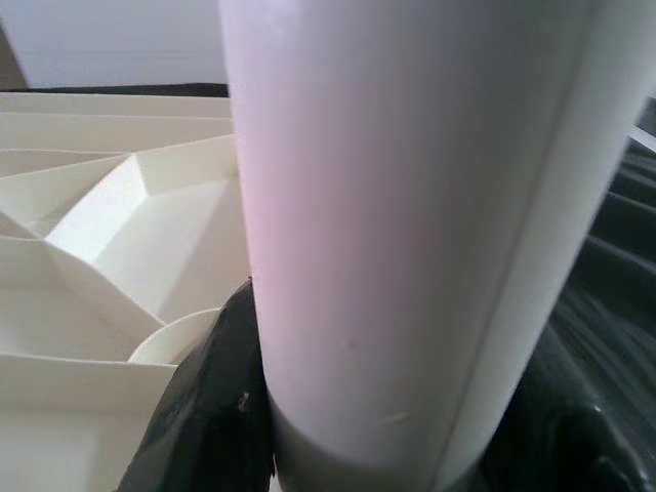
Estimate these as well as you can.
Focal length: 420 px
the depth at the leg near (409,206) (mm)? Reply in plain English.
The distance between the lens and the leg near (409,206) is 48mm.

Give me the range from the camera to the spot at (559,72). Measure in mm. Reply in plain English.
In camera coordinates, the spot at (559,72) has a depth of 41mm.

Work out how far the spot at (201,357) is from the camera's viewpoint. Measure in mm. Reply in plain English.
The camera is separated from the spot at (201,357) by 62mm.

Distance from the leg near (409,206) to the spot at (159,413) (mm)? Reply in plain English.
The spot at (159,413) and the leg near (409,206) sit about 45mm from each other.

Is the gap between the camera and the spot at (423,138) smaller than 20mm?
No

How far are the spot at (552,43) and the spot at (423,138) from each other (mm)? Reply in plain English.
The vector from the spot at (552,43) to the spot at (423,138) has a length of 15mm.

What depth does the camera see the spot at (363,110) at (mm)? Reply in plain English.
Relative to the camera, the spot at (363,110) sits at a depth of 44mm.

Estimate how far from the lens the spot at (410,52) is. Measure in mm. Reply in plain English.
From where the picture was taken, the spot at (410,52) is about 41mm away.

